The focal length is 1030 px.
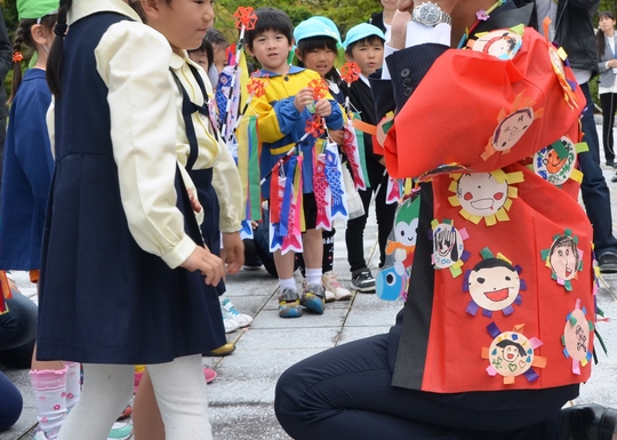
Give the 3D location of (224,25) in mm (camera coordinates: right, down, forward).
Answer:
(-2213, -5124, 27158)

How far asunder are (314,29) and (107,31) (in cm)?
341

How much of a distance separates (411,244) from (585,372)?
0.52 meters

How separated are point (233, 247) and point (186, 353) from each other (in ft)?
1.73

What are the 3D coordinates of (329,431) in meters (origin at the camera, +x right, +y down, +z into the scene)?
(0.05, 0.52, 2.53)

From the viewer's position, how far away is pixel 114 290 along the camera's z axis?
7.67 ft

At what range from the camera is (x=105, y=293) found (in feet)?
7.69

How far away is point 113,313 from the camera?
233cm

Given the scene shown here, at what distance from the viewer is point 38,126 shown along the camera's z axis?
133 inches

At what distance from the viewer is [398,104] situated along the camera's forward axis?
8.09 feet

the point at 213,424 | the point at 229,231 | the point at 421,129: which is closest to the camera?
the point at 421,129

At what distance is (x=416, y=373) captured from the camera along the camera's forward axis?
7.94ft

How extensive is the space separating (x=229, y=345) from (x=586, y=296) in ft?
7.84

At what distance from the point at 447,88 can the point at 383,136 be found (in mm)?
299

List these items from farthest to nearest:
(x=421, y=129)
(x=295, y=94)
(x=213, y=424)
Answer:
(x=295, y=94)
(x=213, y=424)
(x=421, y=129)

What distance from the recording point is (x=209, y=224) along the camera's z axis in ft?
9.38

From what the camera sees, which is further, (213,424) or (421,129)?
(213,424)

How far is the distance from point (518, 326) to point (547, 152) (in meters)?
0.44

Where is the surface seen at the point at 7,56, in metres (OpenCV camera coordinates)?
(-2.19, -1.19, 7.52)

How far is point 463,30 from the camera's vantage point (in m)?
2.53

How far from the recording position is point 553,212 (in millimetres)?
2481

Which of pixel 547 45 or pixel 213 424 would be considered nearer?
pixel 547 45

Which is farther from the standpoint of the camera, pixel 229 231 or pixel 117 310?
pixel 229 231
